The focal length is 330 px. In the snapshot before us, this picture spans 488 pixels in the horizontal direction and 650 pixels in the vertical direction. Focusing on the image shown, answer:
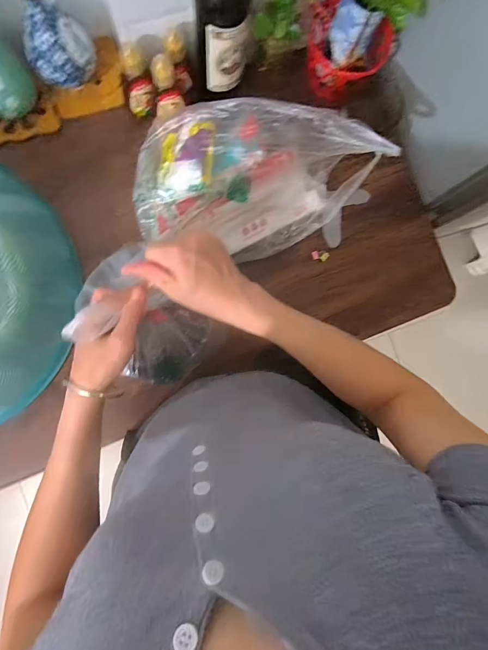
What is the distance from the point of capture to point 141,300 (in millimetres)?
361

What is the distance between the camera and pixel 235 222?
59.8 cm

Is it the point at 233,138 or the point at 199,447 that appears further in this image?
the point at 233,138

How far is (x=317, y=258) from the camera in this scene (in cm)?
64.7

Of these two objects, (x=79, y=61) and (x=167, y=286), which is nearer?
(x=167, y=286)

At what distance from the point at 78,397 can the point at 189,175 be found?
375 mm

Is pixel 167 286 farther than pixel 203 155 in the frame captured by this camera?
No

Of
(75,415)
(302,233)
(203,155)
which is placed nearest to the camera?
(75,415)

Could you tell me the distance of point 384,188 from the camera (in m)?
0.672

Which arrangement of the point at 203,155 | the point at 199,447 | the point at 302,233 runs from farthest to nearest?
the point at 302,233, the point at 203,155, the point at 199,447

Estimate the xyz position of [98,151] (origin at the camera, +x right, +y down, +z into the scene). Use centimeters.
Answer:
(-27.2, -32.4, 62.3)

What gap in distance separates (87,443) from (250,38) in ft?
2.020

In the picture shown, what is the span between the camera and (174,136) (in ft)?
1.844

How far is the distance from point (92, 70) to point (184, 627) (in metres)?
0.798

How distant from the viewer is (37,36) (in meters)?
0.511

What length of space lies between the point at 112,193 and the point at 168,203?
15.6cm

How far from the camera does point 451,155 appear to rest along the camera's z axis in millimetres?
674

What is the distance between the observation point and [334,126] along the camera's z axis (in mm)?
508

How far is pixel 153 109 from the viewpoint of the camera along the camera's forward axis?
60.2 cm

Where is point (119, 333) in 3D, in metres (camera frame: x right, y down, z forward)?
(-0.128, 0.009, 0.343)

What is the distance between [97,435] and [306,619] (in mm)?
293

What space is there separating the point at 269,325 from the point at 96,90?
602mm

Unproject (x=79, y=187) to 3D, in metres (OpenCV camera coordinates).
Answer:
(-0.305, -0.254, 0.617)
